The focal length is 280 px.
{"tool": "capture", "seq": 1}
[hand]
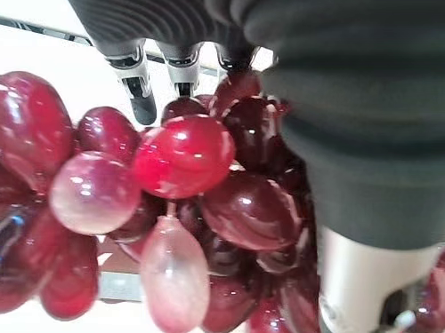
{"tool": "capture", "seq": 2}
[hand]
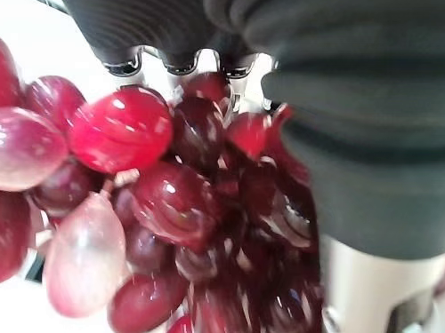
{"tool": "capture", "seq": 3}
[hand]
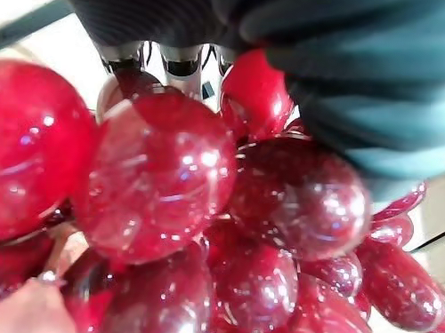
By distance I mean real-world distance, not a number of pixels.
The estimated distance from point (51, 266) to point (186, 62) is 7.8 cm.
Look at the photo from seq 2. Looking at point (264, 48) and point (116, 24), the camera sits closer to point (264, 48).
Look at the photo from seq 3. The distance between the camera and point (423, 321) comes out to 8.2 cm.
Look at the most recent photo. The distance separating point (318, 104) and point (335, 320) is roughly 5.0 cm.
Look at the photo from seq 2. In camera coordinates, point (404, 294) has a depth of 6.2 cm.
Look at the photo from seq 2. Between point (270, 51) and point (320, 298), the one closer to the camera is point (270, 51).
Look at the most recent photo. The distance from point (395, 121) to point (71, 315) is 7.7 cm.
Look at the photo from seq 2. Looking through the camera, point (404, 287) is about 6.2 cm away.
